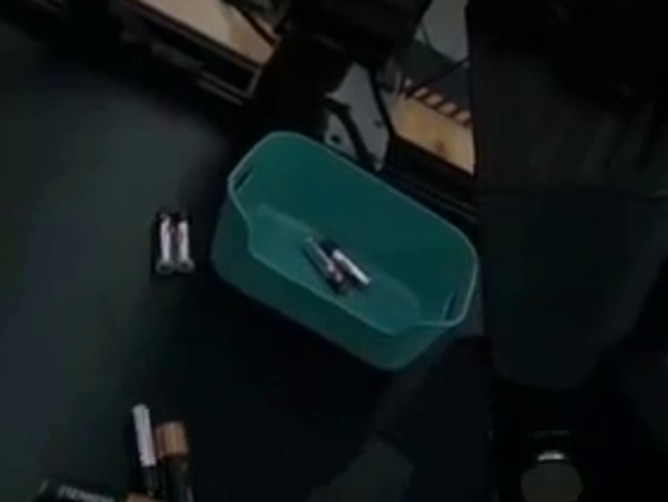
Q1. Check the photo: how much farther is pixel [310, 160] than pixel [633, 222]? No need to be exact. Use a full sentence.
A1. The depth offset of pixel [310, 160] relative to pixel [633, 222] is 16 inches.

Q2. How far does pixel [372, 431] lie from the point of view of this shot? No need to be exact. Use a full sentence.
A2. The range from the camera to pixel [372, 431] is 17 inches.

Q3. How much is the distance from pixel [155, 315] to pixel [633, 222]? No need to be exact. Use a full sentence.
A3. The distance of pixel [155, 315] from pixel [633, 222] is about 14 inches.

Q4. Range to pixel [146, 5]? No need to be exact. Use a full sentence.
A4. The camera is separated from pixel [146, 5] by 25 inches.

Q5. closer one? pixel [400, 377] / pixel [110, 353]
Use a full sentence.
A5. From the camera's viewpoint, the closer of pixel [400, 377] and pixel [110, 353] is pixel [110, 353].

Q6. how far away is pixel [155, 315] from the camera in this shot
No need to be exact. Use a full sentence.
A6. Relative to the camera, pixel [155, 315] sits at a depth of 17 inches.

